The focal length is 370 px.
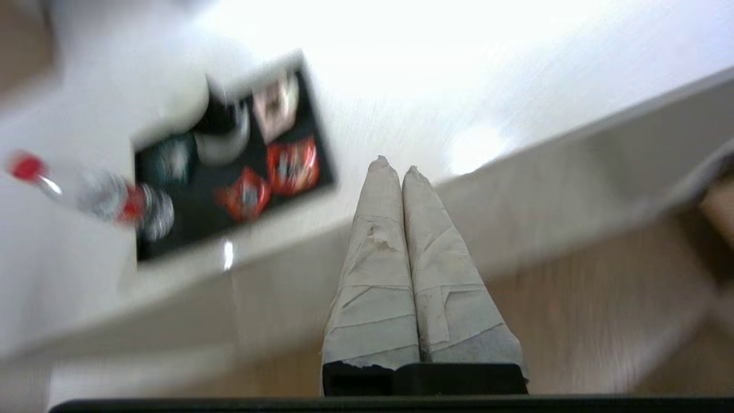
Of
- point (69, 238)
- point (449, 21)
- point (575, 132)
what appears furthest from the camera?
point (69, 238)

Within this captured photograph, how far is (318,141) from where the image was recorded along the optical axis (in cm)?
54.6

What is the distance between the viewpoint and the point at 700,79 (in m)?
0.406

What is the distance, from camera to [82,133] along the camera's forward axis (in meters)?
0.730

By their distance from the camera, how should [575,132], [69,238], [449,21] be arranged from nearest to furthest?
[575,132], [449,21], [69,238]

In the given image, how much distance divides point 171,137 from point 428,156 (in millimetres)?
453

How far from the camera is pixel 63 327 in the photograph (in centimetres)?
59.1

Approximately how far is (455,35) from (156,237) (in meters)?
0.548

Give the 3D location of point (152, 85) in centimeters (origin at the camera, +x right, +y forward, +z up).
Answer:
(-41.3, 71.1, 24.1)

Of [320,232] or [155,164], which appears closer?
[320,232]

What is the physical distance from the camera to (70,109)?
76.8 centimetres

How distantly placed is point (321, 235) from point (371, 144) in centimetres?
14.4

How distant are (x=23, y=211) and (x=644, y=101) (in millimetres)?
1024

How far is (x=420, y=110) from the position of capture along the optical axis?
0.506 meters

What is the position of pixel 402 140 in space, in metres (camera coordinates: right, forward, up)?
(0.047, 0.503, 0.095)

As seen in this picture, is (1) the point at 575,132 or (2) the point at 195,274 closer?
(1) the point at 575,132

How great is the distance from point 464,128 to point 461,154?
3.6 centimetres

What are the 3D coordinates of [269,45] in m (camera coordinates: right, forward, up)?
(-0.169, 0.639, 0.286)

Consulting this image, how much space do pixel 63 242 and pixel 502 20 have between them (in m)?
0.798

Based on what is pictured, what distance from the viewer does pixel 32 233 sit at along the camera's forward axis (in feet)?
2.224

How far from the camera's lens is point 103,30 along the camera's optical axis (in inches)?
31.20

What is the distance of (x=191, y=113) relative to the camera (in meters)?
0.522

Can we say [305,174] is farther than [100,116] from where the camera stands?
No
